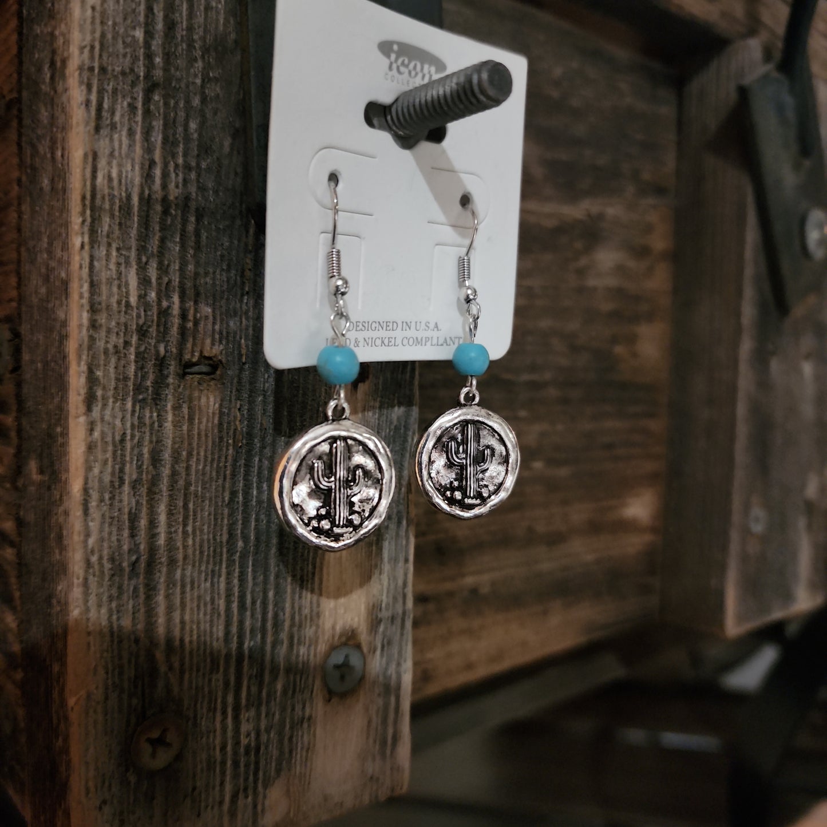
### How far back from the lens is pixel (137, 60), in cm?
14.5

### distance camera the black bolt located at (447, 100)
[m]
0.148

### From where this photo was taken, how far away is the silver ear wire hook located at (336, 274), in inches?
6.1

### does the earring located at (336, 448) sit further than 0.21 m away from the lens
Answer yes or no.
No.

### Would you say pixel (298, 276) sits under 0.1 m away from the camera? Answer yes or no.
No.

